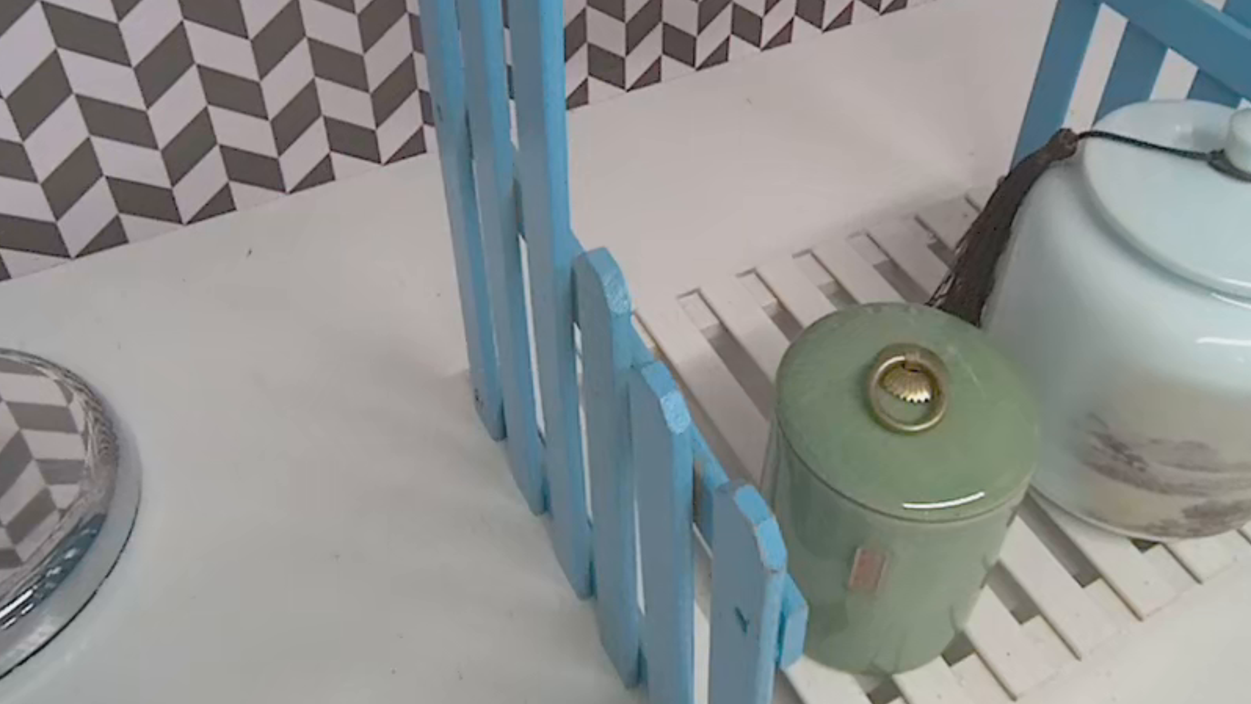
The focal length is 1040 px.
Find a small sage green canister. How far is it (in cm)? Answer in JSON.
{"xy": [910, 420], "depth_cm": 31.5}
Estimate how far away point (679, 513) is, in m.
0.247
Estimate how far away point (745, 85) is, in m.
0.617
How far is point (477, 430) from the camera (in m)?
0.424
